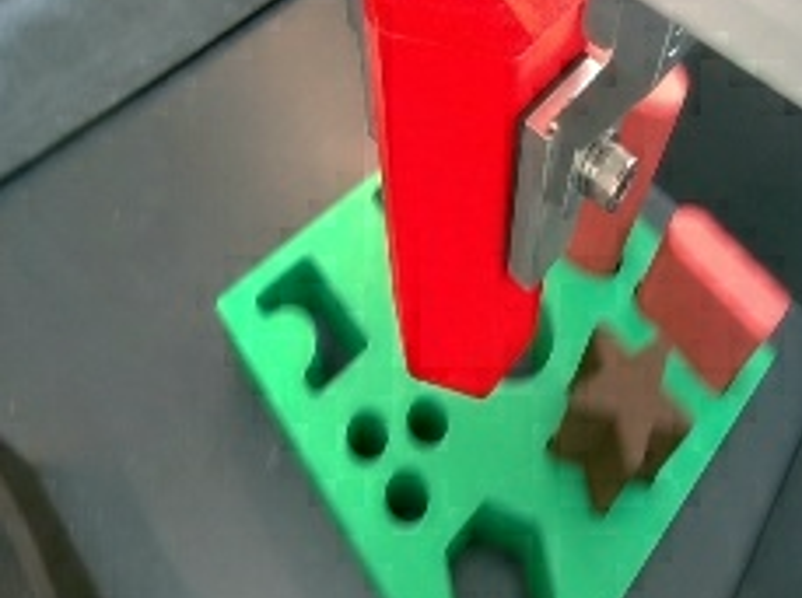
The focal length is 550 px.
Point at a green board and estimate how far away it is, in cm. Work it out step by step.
Location: (415, 473)
Edge pixels: (350, 541), (652, 239)
Apparent size = sqrt((652 - 350)^2 + (541 - 239)^2) = 427 px
True size ≈ 22.6 cm
Distance from the camera = focal length * true size / apparent size = 550 * 22.6 / 427 = 29.1 cm
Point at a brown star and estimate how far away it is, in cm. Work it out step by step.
Location: (621, 424)
Edge pixels: (569, 402), (678, 440)
Apparent size = sqrt((678 - 569)^2 + (440 - 402)^2) = 115 px
True size ≈ 5.1 cm
Distance from the camera = focal length * true size / apparent size = 550 * 5.1 / 115 = 24.4 cm
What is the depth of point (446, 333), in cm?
16.9
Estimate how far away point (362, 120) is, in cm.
44.9
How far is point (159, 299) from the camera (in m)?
0.37
